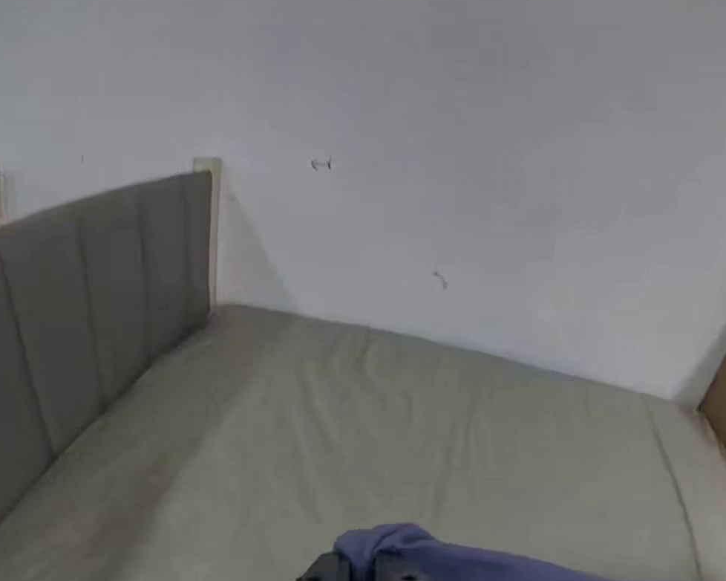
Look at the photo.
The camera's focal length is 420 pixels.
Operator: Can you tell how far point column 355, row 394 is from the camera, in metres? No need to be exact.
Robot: 0.80 metres, roughly.
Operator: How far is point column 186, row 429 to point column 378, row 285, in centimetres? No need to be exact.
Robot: Approximately 60 centimetres.
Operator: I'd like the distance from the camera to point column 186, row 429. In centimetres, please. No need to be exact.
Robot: It's 62 centimetres away.
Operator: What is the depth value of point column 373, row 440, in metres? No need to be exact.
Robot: 0.68 metres.
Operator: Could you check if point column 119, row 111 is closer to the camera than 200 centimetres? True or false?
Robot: True.
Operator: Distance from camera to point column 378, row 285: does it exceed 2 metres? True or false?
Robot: False.
